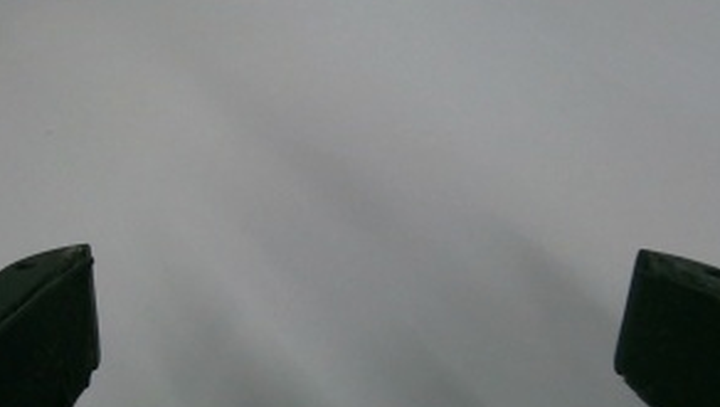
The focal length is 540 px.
The real-world distance between the point at (408, 8) and the point at (358, 55) is approximately 1.2 inches.
Between the point at (674, 171) and the point at (336, 97), the distance is 4.1 inches.
Measured point to point, the point at (284, 139) and the point at (159, 242) are 2.0 inches apart.
From the lens, the point at (674, 171) is about 6.5 inches away.
Relative to the point at (218, 366), the point at (336, 97) is further back by 2.0 inches.
The camera sees the point at (408, 8) at a depth of 8.1 inches.
Seen from the camera, of the point at (159, 242) and the point at (358, 55) the further one is the point at (358, 55).
